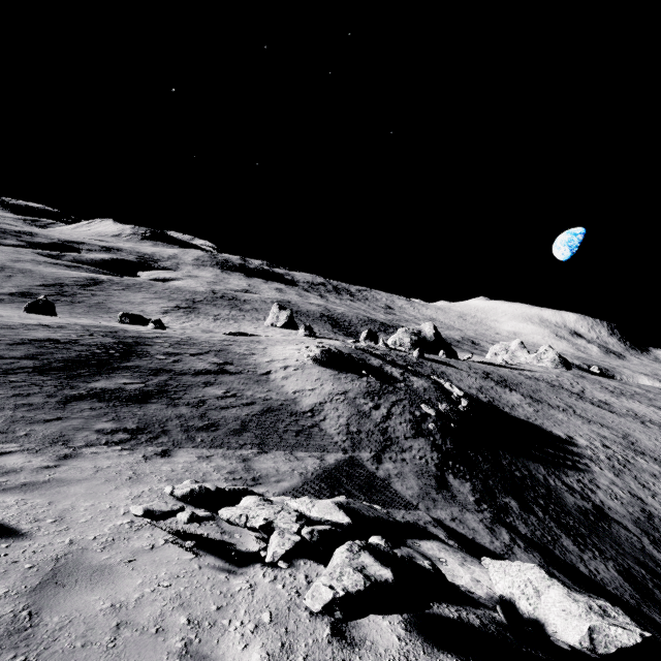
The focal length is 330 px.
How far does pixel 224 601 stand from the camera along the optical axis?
377 centimetres

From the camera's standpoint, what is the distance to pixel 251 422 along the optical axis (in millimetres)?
12844

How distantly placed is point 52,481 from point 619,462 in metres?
33.6

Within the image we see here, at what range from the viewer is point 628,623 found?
121 inches

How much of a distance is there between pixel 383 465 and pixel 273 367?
417 inches

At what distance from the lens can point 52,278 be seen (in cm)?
6128

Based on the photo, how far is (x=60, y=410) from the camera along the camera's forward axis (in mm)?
9359

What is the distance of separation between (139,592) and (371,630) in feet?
8.25

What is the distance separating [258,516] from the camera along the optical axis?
15.1ft

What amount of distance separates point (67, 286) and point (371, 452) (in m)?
66.9

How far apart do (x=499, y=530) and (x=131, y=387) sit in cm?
1403

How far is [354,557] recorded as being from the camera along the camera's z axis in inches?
107

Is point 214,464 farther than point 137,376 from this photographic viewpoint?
No

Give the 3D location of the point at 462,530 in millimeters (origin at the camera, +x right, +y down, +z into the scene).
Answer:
(4000, 6070, 10039)

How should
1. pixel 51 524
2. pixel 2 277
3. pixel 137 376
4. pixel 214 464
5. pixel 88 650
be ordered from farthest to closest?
pixel 2 277 > pixel 137 376 > pixel 214 464 > pixel 51 524 > pixel 88 650

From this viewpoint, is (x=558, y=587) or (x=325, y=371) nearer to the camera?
(x=558, y=587)

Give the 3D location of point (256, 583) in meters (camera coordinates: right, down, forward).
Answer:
(-0.92, 3.15, 4.12)

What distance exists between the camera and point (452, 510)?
37.6ft

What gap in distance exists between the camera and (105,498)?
541cm

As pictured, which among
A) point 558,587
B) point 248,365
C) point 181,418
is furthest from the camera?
point 248,365

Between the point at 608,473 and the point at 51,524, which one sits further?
the point at 608,473

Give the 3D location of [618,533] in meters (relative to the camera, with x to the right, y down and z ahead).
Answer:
(12.63, 8.91, 14.52)

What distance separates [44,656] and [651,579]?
16763 mm
